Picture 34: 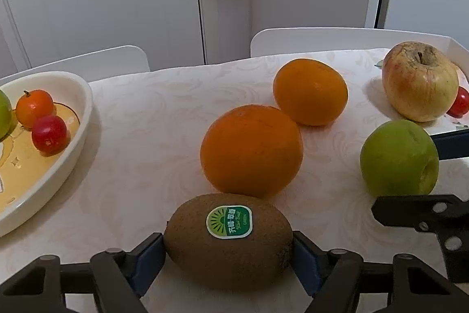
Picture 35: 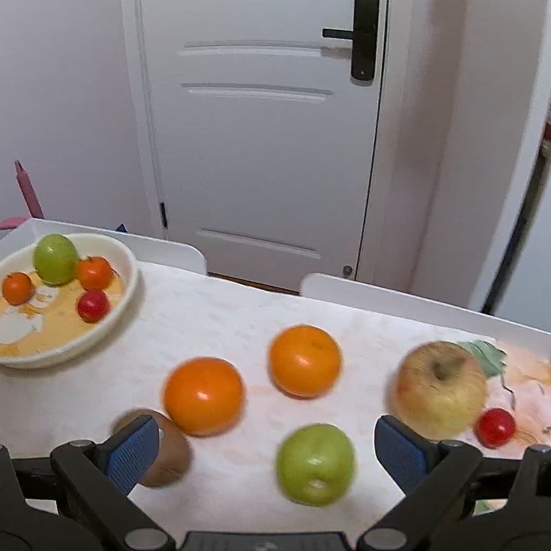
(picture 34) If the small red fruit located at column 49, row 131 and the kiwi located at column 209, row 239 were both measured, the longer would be the kiwi.
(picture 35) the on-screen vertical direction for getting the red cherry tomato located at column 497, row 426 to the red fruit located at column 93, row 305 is up
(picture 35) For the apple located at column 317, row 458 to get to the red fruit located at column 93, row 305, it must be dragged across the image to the left.
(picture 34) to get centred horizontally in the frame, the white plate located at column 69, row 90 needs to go right.
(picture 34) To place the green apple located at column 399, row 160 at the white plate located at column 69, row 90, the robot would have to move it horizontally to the left in the image.
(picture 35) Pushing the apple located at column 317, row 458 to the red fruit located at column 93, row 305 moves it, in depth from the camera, farther
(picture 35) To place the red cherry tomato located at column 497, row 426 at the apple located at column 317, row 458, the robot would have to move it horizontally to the left in the image.
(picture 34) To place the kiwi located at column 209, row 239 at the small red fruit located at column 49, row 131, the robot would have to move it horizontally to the left in the image.
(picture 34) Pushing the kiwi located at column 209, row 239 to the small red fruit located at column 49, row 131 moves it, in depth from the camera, farther
